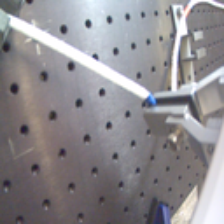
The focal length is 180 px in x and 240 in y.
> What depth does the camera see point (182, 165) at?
9.8in
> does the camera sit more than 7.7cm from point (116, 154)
yes
